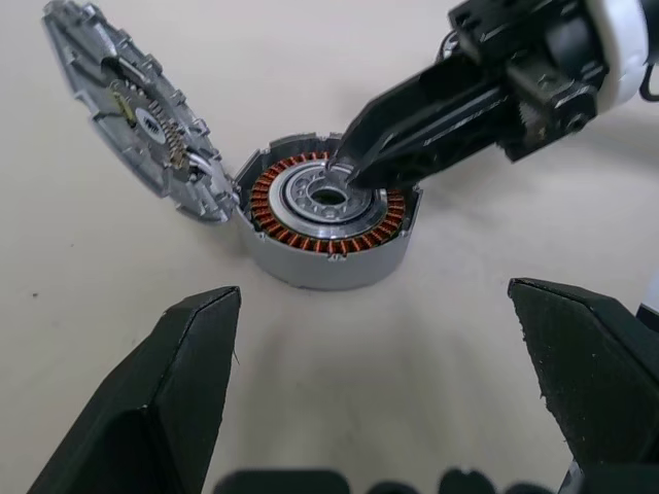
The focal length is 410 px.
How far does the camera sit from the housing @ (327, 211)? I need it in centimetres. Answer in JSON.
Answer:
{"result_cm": 18.4}
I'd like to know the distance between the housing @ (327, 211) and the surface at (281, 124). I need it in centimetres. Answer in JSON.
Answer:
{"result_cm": 10.7}
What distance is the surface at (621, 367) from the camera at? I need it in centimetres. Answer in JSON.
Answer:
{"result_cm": 6.5}
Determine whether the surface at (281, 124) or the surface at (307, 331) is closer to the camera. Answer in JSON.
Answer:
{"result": "surface at (307, 331)"}
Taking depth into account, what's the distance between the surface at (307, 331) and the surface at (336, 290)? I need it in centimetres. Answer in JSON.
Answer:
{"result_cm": 2.5}
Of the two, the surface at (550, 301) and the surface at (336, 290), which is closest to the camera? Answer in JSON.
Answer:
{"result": "surface at (550, 301)"}
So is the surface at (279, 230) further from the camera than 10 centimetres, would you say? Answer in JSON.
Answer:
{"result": true}
